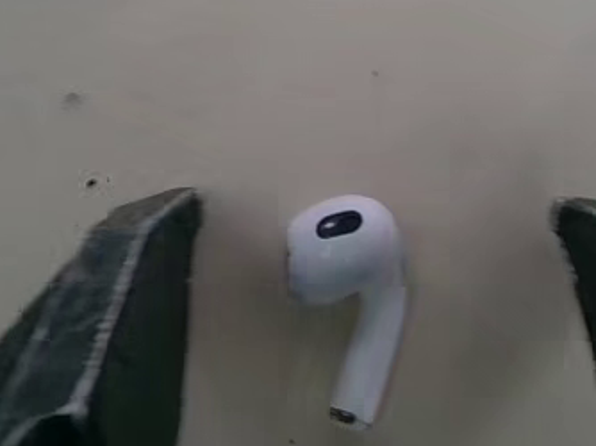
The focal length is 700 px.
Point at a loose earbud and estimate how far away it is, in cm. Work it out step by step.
Pixel: (347, 264)
Opposite edges: (342, 197), (357, 427)
Apparent span = sqrt((357 - 342)^2 + (427 - 197)^2) = 230 px
Physical span: about 3.4 cm
Distance from the camera = focal length * physical span / apparent span = 700 * 3.4 / 230 = 10.3 cm
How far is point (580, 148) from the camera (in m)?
0.110
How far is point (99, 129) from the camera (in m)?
0.106
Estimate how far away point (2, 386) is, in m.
0.061
